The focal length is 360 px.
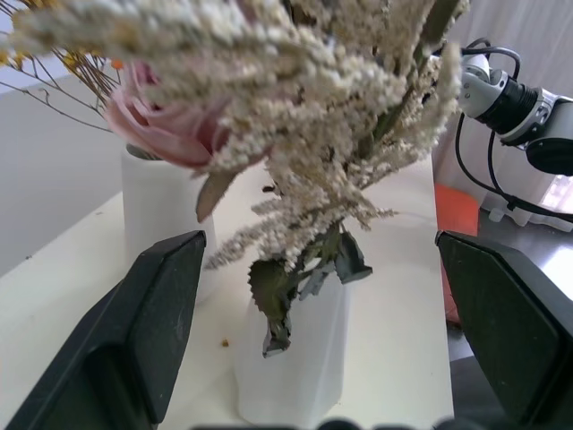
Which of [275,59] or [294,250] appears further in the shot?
[294,250]

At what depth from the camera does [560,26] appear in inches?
45.76

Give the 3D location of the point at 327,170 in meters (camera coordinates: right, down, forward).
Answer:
(0.012, -0.014, 0.102)

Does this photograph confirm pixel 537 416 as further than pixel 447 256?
No

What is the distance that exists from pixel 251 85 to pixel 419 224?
1.345 feet

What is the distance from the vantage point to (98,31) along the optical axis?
0.226 feet

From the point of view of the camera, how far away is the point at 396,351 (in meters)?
0.29

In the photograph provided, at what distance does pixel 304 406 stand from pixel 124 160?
7.58 inches

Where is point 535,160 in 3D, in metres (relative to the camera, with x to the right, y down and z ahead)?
(0.279, -0.064, 0.392)

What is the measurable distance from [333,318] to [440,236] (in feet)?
0.29

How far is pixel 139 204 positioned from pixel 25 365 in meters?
0.14

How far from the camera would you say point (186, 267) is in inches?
3.40

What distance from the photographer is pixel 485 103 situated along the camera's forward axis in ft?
1.26

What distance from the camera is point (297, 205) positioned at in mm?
114

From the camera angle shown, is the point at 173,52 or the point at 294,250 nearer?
the point at 173,52

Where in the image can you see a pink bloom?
[166, 124]

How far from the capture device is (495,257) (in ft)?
0.26

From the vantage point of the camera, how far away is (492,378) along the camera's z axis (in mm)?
78
